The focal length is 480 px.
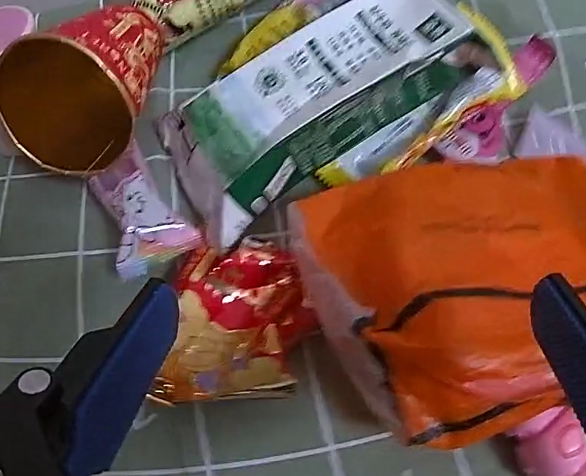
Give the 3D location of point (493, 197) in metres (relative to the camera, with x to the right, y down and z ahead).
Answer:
(0.088, -0.016, 0.196)

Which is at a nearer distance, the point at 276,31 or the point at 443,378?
the point at 443,378

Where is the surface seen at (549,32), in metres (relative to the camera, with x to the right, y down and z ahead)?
(0.159, -0.125, 0.245)

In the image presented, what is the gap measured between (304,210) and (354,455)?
10.1cm

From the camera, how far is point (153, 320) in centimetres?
10.1

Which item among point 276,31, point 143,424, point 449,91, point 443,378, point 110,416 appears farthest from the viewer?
point 276,31

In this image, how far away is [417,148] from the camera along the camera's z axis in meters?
0.215

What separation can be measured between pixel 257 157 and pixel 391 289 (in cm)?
8.0

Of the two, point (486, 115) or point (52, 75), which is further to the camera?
point (486, 115)

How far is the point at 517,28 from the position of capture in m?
0.247

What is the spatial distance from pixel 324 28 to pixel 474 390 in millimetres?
166

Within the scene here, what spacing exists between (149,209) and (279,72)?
0.083m

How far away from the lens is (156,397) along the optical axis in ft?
0.532

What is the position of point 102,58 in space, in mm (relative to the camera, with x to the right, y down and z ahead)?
(-79, -69, 172)

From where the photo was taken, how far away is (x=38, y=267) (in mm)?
201

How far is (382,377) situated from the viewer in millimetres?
149

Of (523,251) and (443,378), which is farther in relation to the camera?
(523,251)

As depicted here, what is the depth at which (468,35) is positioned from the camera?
0.600 feet

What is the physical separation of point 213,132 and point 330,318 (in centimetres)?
9.9

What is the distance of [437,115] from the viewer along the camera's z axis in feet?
0.708

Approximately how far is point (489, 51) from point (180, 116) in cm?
14.8

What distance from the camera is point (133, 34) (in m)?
0.206

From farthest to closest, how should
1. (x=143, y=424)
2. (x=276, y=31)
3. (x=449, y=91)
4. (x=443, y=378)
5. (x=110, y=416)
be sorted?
1. (x=276, y=31)
2. (x=449, y=91)
3. (x=143, y=424)
4. (x=443, y=378)
5. (x=110, y=416)
